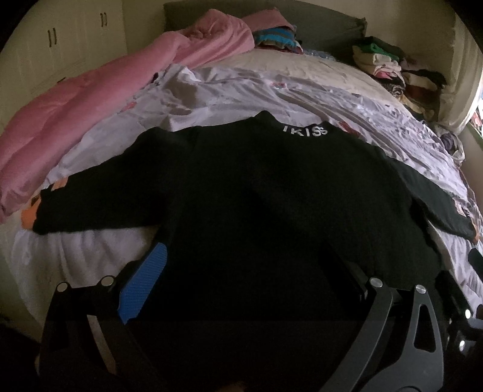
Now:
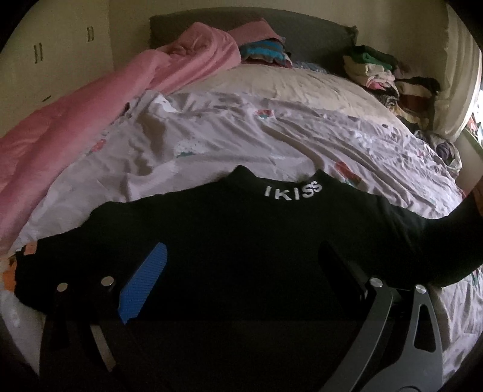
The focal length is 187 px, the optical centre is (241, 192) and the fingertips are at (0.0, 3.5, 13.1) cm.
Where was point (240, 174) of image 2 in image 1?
[264, 115]
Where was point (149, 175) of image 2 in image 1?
[189, 114]
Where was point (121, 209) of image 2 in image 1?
[167, 135]
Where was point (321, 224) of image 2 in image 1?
[328, 153]
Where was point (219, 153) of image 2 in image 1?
[245, 104]
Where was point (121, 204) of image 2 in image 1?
[167, 131]
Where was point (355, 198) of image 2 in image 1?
[355, 142]
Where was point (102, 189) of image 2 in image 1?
[141, 129]
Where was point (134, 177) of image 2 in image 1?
[176, 116]
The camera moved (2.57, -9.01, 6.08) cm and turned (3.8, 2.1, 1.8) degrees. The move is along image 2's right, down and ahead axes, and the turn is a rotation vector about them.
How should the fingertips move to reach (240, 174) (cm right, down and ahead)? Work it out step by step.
Same point in image 1: (264, 115)
Lens distortion: too large to triangulate
Estimated depth: about 25.4 cm
Right of the camera = (x - centre x) * depth / focal length = (240 - 241) * 25.4 / 187 = -0.1 cm
Down from the camera = (y - centre y) * depth / focal length = (174 - 192) * 25.4 / 187 = -2.4 cm
Offset = (right, down, depth) - fingertips = (-0.1, -2.4, 25.4) - (0.0, 3.5, 13.1) = (-0.1, -5.9, 12.3) cm
Between the fingers? no
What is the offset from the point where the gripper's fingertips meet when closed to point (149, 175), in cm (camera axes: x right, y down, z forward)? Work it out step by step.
Same point in image 1: (189, 114)
Lens distortion: too large to triangulate
Estimated depth: about 24.8 cm
Right of the camera: about -13.3 cm
Down from the camera: about -2.5 cm
Offset = (right, down, depth) - fingertips = (-13.3, -2.5, 24.8) - (0.0, 3.5, 13.1) = (-13.3, -6.0, 11.7) cm
Between the fingers? no
